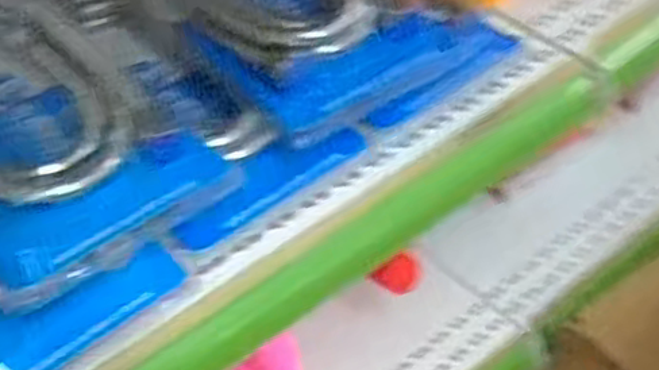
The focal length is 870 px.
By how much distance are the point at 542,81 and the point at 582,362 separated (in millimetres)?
331

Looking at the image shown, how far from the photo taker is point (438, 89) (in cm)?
56.5

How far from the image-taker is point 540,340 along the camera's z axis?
850 mm

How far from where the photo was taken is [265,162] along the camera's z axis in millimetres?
512

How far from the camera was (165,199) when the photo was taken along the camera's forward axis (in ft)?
1.550

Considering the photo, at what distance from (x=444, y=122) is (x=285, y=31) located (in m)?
0.117

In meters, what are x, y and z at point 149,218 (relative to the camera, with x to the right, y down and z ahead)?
(-0.097, 0.018, 0.469)

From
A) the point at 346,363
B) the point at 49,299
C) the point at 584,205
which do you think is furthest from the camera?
the point at 584,205

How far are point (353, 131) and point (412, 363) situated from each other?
0.360m

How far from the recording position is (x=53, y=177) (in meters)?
0.458

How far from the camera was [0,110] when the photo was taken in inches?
20.05

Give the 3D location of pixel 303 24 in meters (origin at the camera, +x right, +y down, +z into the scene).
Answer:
(-0.016, -0.097, 0.532)

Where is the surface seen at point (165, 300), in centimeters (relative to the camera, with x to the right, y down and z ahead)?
(-8.8, 6.2, 46.3)

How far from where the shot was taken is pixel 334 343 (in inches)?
32.89

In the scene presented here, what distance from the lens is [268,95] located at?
52.5cm

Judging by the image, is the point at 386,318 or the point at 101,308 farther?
the point at 386,318

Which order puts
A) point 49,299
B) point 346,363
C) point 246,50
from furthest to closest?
point 346,363
point 246,50
point 49,299

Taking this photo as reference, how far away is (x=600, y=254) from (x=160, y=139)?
582 millimetres

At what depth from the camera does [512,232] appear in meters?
0.931

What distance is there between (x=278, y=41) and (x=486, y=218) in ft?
1.513

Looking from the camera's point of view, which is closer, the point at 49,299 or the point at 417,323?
the point at 49,299

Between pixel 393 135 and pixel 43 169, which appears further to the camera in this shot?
pixel 393 135

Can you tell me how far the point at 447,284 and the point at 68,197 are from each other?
1.651 feet
